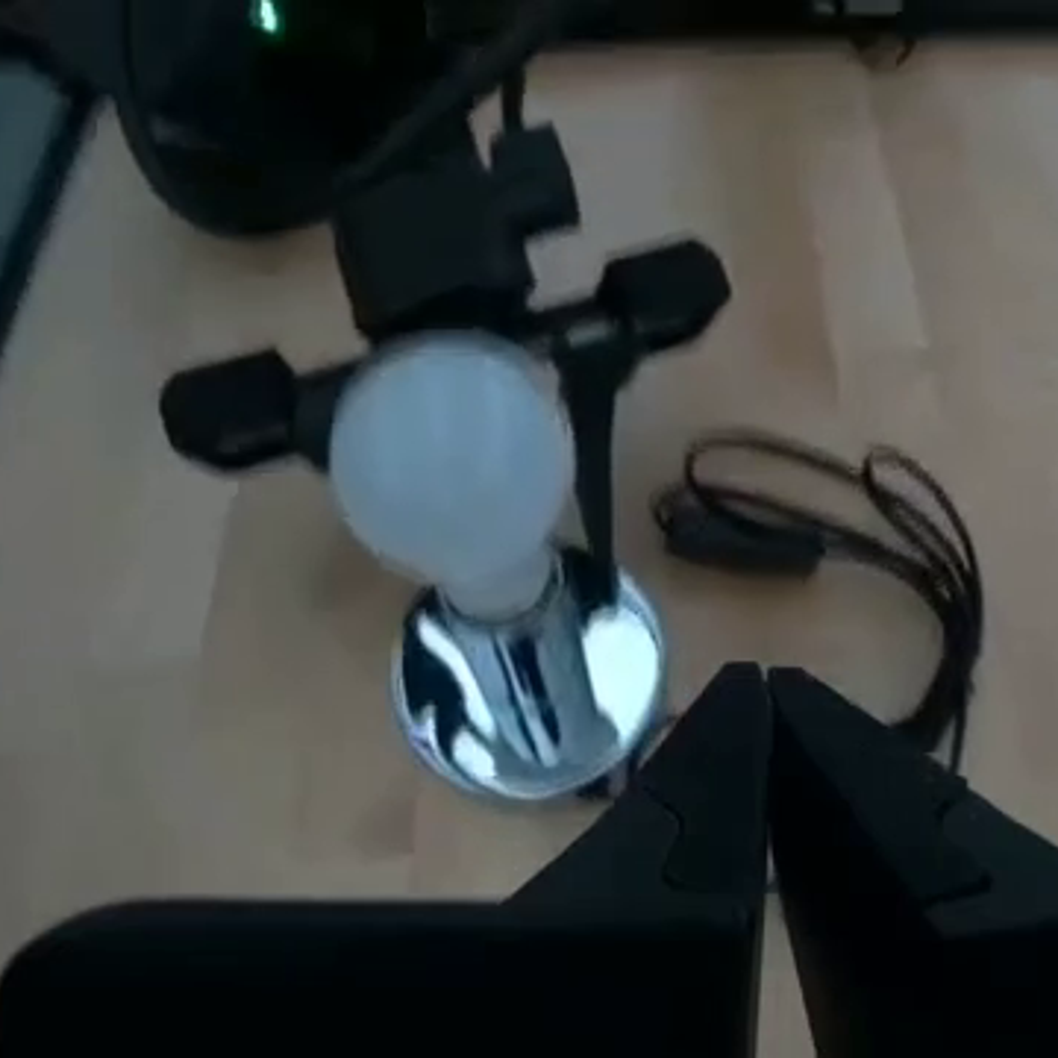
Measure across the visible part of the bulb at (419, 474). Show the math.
Physical span: about 5.9 cm
Edge pixels: (330, 474), (571, 474)
Span in pixels = 571 - 330 = 241 px
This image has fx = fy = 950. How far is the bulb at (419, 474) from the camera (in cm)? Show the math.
Depth = focal length * physical span / span in pixels = 950 * 5.9 / 241 = 23.3 cm
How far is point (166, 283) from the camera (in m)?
0.461
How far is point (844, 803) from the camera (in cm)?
7.2
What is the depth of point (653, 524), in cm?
39.2
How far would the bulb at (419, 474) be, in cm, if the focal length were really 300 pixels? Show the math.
Depth = focal length * physical span / span in pixels = 300 * 5.9 / 241 = 7.3 cm
